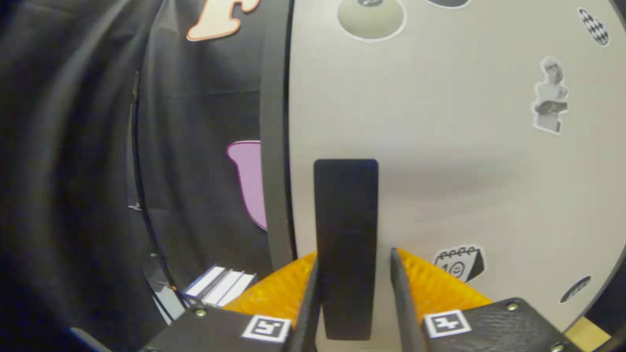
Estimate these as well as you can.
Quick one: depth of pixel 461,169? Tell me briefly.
About 5.2 in.

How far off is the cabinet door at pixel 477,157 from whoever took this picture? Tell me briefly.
I'd say 5.1 in.

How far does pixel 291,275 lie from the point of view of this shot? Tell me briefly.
Maybe 4.5 in.

